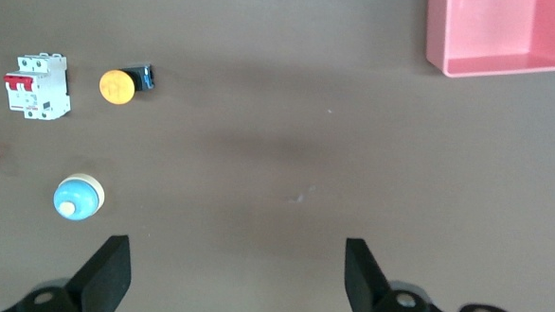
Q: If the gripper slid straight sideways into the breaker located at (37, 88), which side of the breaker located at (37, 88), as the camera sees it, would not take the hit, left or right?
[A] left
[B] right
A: [A]
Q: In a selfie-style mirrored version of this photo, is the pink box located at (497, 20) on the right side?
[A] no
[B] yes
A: [A]
